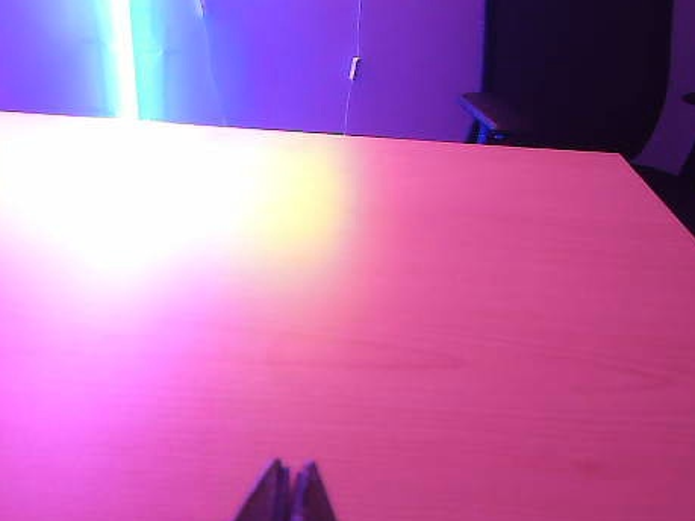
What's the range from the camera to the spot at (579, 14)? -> It's 1454 mm away.
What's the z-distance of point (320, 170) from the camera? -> Looks like 650 mm.
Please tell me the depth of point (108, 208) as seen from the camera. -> Looks like 549 mm.
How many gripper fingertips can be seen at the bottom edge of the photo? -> Two gripper fingertips can be seen.
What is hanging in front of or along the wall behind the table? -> A thin cord with a small pale piece on it hangs by the wall.
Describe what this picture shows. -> A bare wood-grained tabletop is lit in pink with a bright white and yellow glare, with a purple wall, a glowing vertical strip of light and a dark chair behind it, and gripper tips at the bottom edge.
